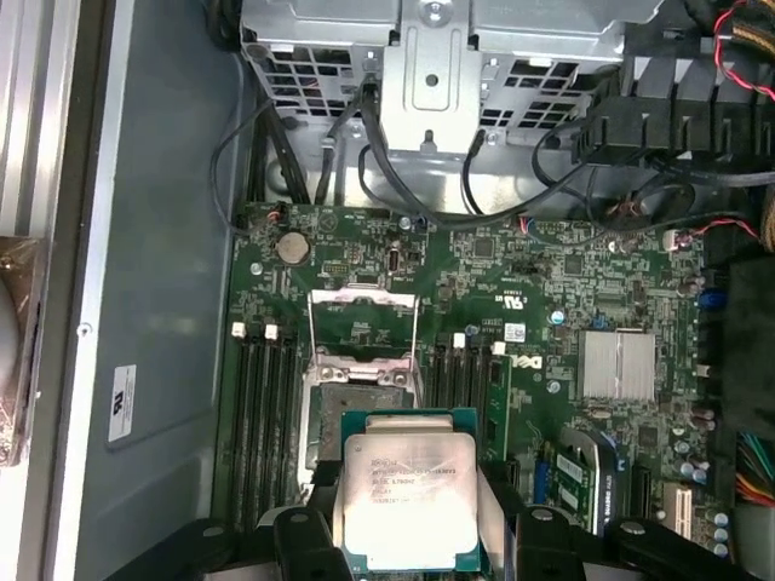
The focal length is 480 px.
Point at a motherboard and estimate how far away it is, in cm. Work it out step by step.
Pixel: (561, 335)
Opposite edges: (223, 365), (696, 389)
Span in the image = √((696 - 223)² + (389 - 365)²) = 474 px
Physical span ≈ 30.1 cm
Depth = focal length × physical span / span in the image = 480 × 30.1 / 474 = 30.5 cm
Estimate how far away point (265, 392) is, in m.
0.305
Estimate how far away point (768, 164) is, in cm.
24.3
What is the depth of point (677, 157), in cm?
24.8
